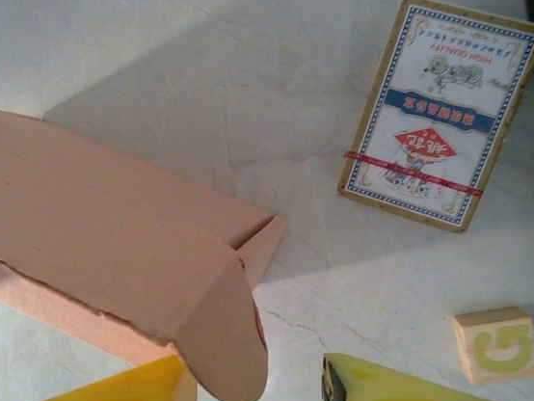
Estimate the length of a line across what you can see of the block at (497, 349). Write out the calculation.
Real span ~ 3.2 cm
Endpoints: (491, 309), (502, 381)
Span in pixels = sqrt((502 - 491)**2 + (381 - 309)**2) = 73 px
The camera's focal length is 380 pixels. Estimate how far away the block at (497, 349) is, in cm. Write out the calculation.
Depth = focal length * real span / span in pixels = 380 * 3.2 / 73 = 16.7 cm
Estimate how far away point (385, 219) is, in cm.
18.7
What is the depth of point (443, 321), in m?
0.188
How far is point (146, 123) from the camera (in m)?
0.203
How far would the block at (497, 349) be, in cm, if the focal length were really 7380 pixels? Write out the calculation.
Depth = focal length * real span / span in pixels = 7380 * 3.2 / 73 = 323.5 cm
